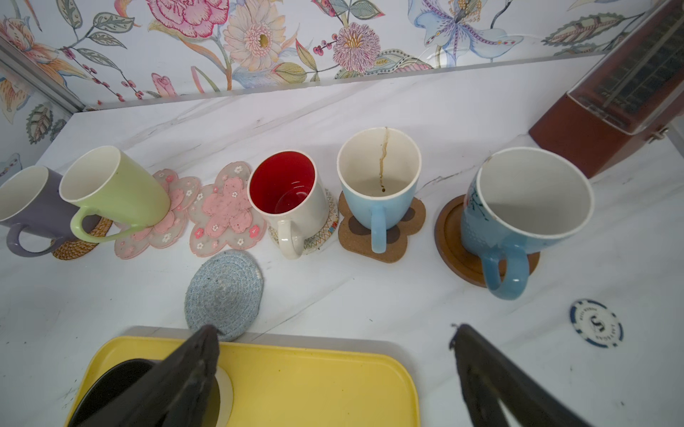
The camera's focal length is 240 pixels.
Pixel (548, 327) — depth? [millimetres] A rough figure will do.
Pixel (548, 327) is at a depth of 242 mm.
Say the depth of pixel (74, 113). [millimetres] A rough figure will do.
By my estimate, pixel (74, 113) is 583 mm from the camera.
I want to know how far pixel (291, 228) is from the camera. [millimetres] A rough figure will do.
The range from the camera to pixel (291, 228) is 263 mm.
Depth of pixel (63, 264) from the viewer? [millimetres] A rough figure will do.
By my estimate, pixel (63, 264) is 381 mm from the camera.
Camera distance of pixel (516, 92)? [millimetres] A rough figure will do.
The depth at pixel (516, 92) is 386 mm.
How far away from the viewer does pixel (432, 39) sit? [millimetres] A rough figure will do.
Pixel (432, 39) sits 445 mm from the camera.
Find the distance between pixel (56, 161) and the camera. [millimetres] A rough figure will do.
The range from the camera to pixel (56, 161) is 508 mm.
